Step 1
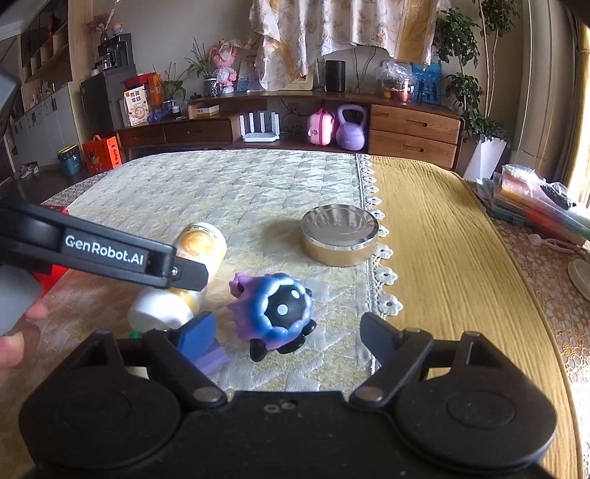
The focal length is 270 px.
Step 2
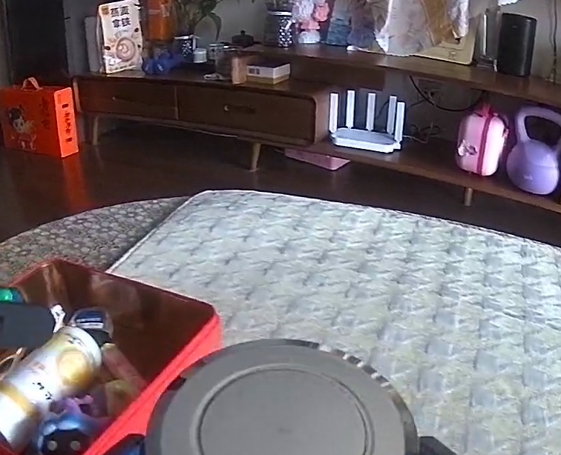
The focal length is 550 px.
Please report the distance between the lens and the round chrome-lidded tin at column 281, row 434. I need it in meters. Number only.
0.11
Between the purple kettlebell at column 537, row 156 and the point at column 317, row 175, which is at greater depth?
point at column 317, row 175
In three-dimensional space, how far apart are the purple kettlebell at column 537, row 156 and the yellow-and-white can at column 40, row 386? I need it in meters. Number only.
1.56
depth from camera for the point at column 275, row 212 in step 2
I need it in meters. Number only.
0.66
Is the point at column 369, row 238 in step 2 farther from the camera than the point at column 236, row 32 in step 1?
no
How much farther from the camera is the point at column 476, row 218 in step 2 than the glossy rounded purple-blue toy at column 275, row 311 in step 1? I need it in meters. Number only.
1.59
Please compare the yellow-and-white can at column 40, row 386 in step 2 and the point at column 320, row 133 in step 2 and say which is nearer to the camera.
yellow-and-white can at column 40, row 386 in step 2
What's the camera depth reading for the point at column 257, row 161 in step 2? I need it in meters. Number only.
2.17
